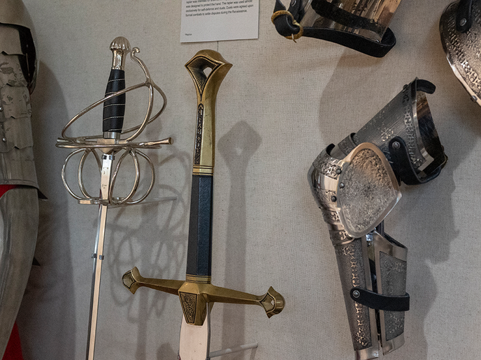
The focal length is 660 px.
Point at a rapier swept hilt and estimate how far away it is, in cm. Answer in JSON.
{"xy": [115, 143], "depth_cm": 95.1}
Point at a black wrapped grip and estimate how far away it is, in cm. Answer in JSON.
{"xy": [200, 226], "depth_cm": 89.4}
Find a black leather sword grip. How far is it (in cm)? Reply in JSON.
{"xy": [114, 103], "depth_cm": 95.2}
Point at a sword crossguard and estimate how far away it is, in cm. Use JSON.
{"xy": [203, 295], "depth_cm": 87.2}
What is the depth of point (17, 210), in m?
1.002
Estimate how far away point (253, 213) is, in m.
1.019
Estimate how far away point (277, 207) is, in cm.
100.4
